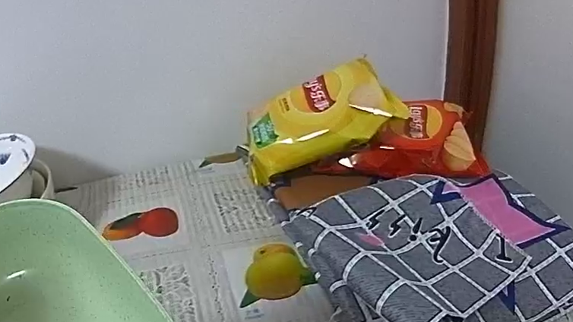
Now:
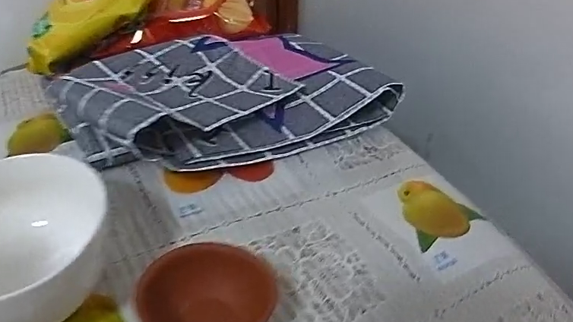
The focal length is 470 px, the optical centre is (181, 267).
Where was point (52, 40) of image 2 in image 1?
[276, 152]
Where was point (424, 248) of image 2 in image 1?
out of view
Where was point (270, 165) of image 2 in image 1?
out of view
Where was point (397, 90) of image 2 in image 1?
out of view
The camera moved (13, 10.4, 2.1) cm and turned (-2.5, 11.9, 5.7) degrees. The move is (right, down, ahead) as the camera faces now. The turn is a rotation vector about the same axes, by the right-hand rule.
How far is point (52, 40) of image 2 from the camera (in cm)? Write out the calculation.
In image 1: (276, 152)
Lens distortion: too large to triangulate
Estimated depth ≈ 45.9 cm
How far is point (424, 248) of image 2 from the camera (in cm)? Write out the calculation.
In image 1: out of view, so can't triangulate
Estimated depth ≈ 26.8 cm
